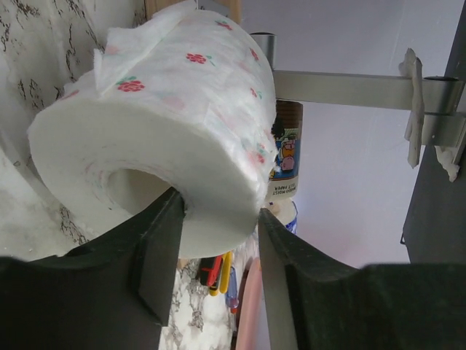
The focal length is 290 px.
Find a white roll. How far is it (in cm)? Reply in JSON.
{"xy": [173, 107], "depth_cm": 10.9}
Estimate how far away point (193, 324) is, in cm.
40.1
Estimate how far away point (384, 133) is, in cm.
52.1
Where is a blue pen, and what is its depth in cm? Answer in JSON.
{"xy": [230, 299], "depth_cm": 55.0}
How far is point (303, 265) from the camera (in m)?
0.074
